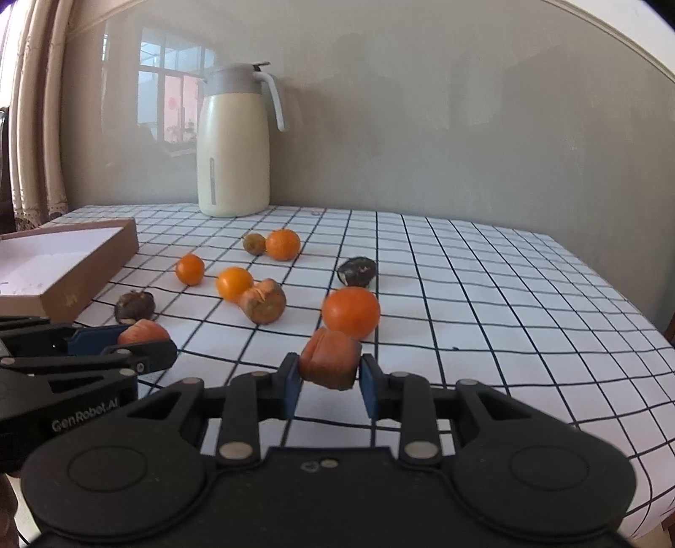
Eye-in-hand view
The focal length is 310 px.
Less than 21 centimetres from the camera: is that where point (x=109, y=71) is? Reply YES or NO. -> NO
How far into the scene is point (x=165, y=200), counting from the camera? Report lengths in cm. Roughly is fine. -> 64 centimetres
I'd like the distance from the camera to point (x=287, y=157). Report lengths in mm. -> 575 millimetres
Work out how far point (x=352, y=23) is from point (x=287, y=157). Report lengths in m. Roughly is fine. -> 0.31 metres
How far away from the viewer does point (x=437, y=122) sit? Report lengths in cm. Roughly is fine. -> 51 centimetres
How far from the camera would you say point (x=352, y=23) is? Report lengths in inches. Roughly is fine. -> 17 inches
